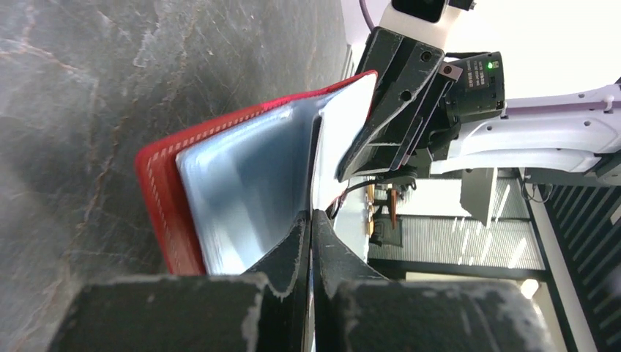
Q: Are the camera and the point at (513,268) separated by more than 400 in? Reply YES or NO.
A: NO.
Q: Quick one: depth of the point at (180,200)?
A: 11 cm.
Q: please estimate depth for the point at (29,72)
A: 10 cm.
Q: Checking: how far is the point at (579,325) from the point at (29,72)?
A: 492 cm.
